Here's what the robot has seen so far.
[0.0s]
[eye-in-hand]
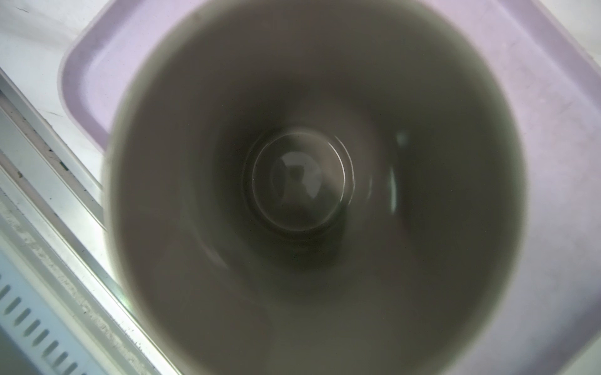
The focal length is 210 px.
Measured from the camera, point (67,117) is 15.8 cm away.
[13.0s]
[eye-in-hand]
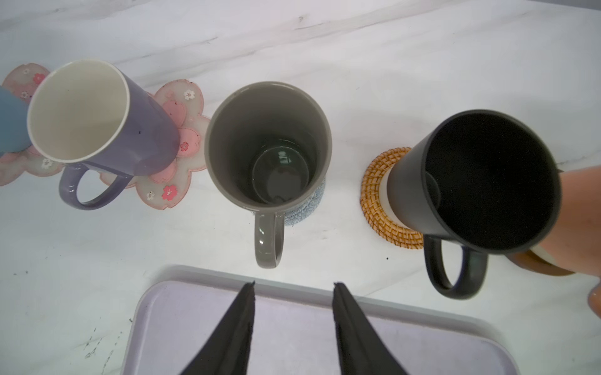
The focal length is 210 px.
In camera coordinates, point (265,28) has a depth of 28.6 cm.
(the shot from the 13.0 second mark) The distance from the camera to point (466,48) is 27.3 cm.
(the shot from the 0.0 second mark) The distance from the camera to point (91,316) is 16.1 cm.
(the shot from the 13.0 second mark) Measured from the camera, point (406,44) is 27.6 cm away.
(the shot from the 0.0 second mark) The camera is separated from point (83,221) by 16.1 cm.
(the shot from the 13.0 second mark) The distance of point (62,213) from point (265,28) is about 33.2 cm.
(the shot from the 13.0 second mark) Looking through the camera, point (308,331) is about 21.8 cm away.
